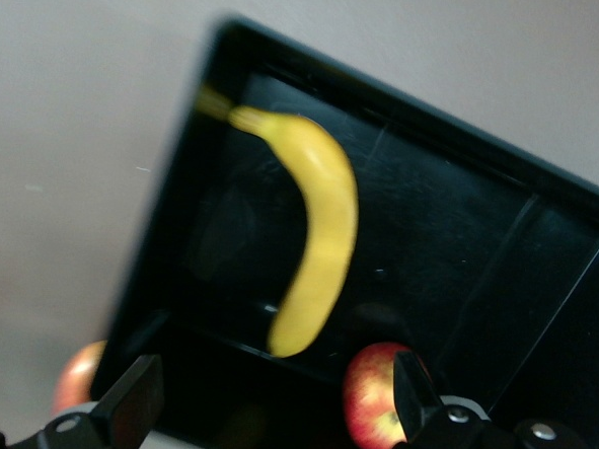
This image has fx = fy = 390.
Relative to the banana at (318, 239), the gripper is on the left.
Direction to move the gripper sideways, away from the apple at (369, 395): left.
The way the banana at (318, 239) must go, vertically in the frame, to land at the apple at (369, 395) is down.
